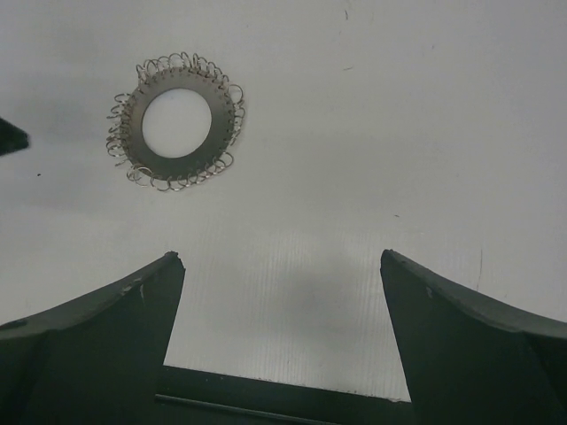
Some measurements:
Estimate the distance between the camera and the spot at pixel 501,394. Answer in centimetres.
7 cm
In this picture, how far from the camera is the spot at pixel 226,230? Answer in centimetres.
38 cm
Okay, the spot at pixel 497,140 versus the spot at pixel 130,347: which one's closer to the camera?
The spot at pixel 130,347
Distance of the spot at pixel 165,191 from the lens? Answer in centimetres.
39 cm
